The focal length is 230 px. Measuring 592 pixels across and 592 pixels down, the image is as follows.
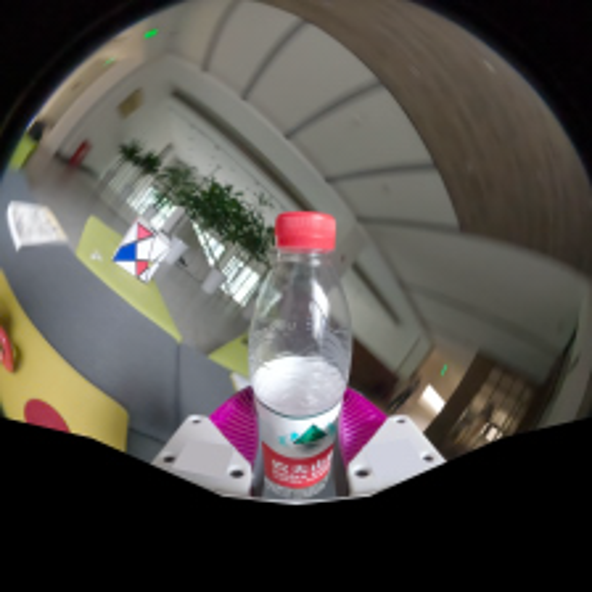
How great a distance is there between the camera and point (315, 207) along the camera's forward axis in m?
5.356

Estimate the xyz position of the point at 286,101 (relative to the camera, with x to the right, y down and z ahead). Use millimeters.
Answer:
(-150, -3019, 2632)

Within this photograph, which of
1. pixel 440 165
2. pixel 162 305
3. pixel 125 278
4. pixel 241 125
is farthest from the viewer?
pixel 241 125

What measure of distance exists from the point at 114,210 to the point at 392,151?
190.37 inches

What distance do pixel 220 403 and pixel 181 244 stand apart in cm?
334.9

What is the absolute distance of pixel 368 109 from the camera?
2.014 metres

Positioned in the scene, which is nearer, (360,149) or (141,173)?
(360,149)

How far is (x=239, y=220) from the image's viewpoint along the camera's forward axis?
12.056ft

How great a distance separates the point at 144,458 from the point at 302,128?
4.173 meters

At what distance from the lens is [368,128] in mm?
2327

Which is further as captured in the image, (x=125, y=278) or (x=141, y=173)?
(x=141, y=173)

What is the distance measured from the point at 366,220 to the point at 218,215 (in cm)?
292.4

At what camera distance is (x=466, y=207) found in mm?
2202

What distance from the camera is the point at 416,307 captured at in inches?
248.57

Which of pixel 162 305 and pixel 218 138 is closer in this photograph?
pixel 162 305

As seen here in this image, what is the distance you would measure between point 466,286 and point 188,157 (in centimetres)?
828.9

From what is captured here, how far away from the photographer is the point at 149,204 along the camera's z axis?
16.135ft

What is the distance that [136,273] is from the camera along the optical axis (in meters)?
0.826

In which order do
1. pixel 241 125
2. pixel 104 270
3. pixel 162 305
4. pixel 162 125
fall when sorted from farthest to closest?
pixel 162 125
pixel 241 125
pixel 162 305
pixel 104 270

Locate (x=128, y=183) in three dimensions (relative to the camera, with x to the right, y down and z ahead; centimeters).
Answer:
(-460.7, -305.6, 444.1)

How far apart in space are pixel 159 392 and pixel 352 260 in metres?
5.052

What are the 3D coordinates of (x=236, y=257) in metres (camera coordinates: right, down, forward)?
(-1.515, -0.953, 5.682)

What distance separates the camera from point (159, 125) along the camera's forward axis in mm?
4358
